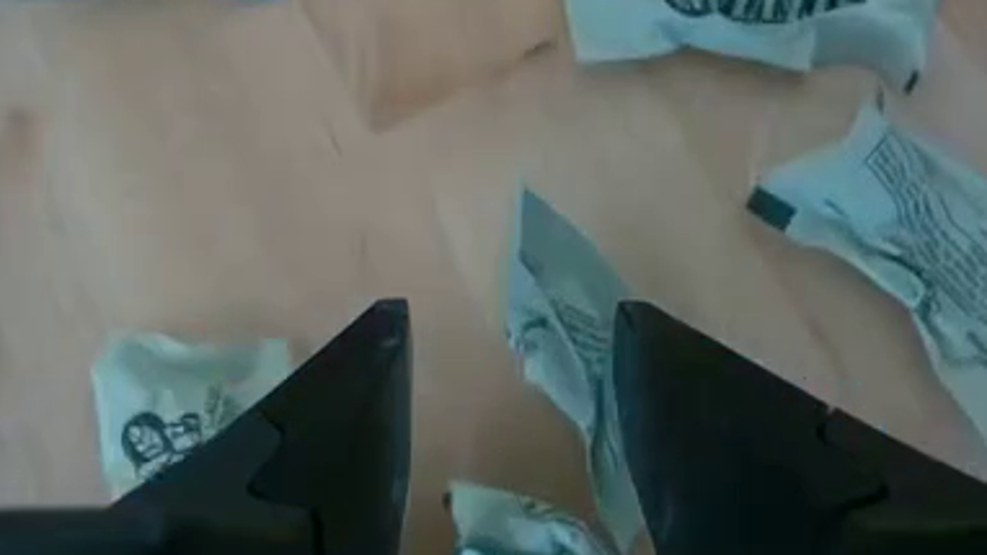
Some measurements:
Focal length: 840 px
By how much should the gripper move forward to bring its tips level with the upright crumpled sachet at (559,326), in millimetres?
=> 9 mm
